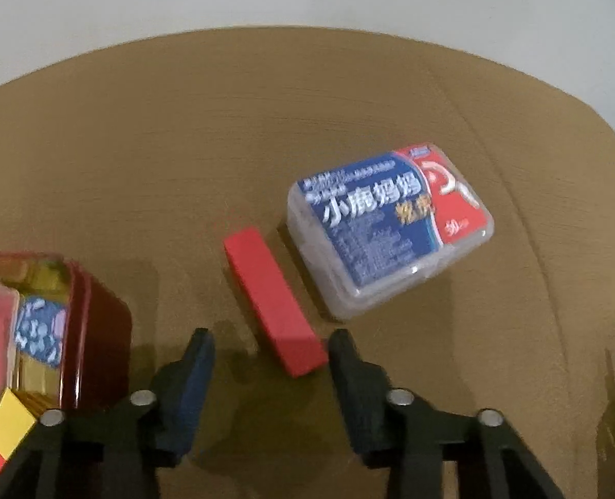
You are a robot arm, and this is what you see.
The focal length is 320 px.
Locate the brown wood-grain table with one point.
[274, 123]
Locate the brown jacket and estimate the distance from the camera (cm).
No brown jacket visible
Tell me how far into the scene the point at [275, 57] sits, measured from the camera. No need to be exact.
24cm
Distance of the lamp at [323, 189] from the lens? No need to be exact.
Not visible
